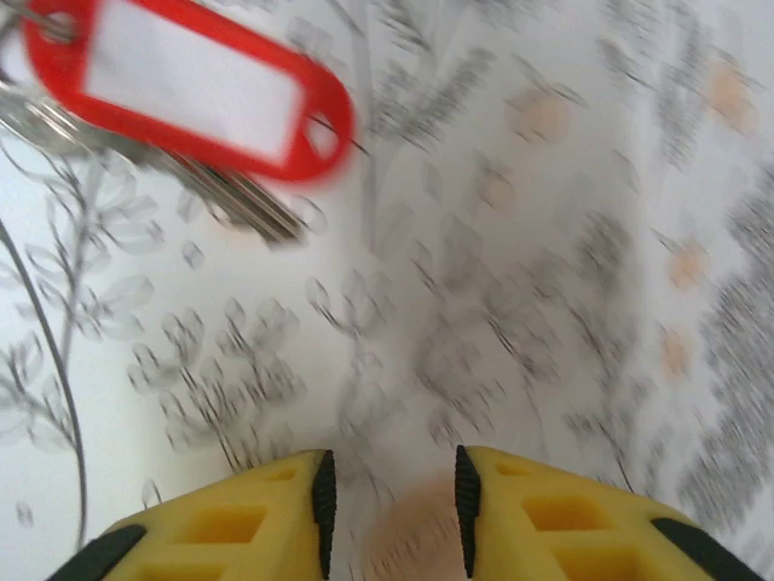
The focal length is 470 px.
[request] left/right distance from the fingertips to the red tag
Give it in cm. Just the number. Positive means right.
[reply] -3.6
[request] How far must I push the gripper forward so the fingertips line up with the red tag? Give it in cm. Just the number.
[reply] 1.1
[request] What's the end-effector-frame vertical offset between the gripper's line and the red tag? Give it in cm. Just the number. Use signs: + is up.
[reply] 7.1
